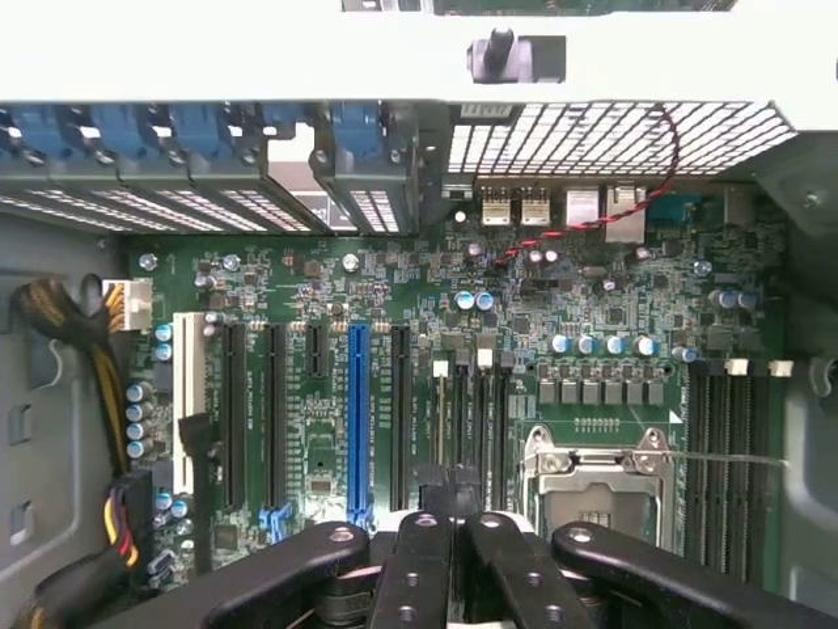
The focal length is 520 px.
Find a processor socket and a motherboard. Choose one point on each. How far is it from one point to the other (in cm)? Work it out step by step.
Processor socket: at (616, 488), depth ≈ 24.5 cm
Motherboard: at (600, 367), depth ≈ 24.9 cm
Difference across the image ≈ 5.8 cm
Depth difference = 24.9 − 24.5 = 0.4 cm
Total distance = √(difference across the image² + depth difference²) = √(5.8² + 0.4²) = 5.8 cm
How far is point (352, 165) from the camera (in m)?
0.142
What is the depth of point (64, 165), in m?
0.143
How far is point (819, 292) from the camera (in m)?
0.229
